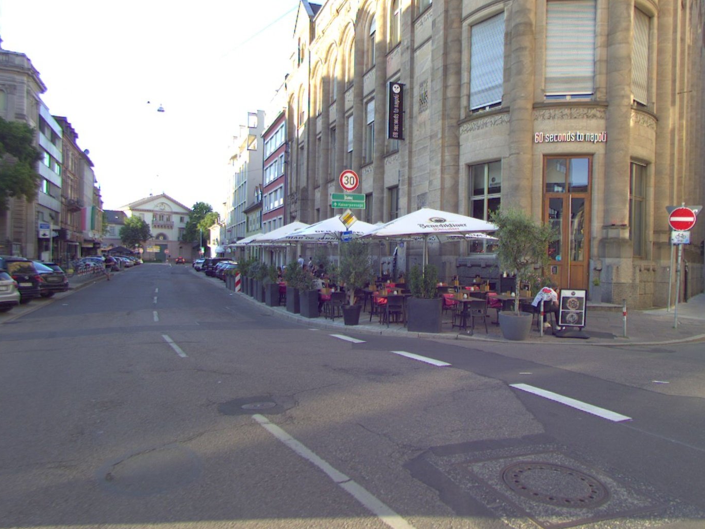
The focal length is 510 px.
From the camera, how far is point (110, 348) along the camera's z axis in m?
9.06

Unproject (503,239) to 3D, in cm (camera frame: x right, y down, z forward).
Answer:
(333, -54, 1124)

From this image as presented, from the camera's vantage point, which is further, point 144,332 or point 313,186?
point 313,186

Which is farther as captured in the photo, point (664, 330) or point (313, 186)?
point (313, 186)

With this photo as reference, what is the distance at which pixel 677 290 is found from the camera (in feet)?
64.2

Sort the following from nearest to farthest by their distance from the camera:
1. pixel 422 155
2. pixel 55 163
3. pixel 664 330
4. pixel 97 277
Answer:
pixel 664 330 → pixel 422 155 → pixel 97 277 → pixel 55 163

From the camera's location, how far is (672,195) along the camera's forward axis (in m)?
19.7

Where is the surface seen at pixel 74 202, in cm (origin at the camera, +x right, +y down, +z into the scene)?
(-3629, -782, 6589)

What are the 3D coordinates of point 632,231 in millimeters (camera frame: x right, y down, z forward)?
(9865, -1123, 17992)

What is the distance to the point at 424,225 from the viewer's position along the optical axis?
1241 centimetres

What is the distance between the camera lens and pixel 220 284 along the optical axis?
1263 inches

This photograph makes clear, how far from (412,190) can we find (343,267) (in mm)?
11595

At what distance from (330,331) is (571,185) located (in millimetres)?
12714

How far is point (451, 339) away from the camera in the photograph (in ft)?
35.5

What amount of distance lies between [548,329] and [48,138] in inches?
2328

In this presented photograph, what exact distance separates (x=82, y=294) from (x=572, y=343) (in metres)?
20.3

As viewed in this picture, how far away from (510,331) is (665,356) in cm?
323

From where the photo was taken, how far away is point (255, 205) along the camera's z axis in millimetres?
65189

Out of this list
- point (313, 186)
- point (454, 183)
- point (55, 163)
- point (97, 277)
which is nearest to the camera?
point (454, 183)

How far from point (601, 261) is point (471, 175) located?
19.3ft

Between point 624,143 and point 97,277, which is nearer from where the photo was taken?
point 624,143

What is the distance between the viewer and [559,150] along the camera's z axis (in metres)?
18.3

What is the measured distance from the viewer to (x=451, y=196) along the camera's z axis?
20.9m
